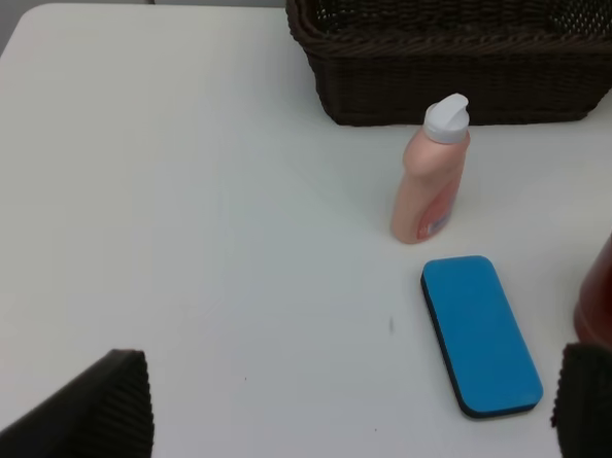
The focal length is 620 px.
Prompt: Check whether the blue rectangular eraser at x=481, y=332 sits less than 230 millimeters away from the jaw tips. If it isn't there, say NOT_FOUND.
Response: no

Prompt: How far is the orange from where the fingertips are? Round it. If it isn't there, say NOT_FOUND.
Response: NOT_FOUND

